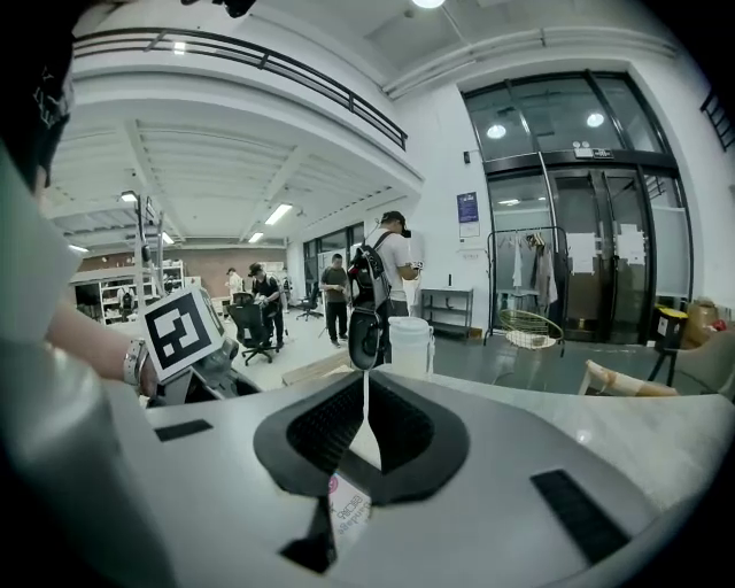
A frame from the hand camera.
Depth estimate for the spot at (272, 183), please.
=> roughly 227.0 centimeters
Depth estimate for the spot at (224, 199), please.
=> roughly 250.4 centimeters
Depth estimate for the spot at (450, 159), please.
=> roughly 222.0 centimeters
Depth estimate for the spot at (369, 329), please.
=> roughly 120.3 centimeters
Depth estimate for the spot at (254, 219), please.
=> roughly 334.5 centimeters
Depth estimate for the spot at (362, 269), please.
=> roughly 121.9 centimeters
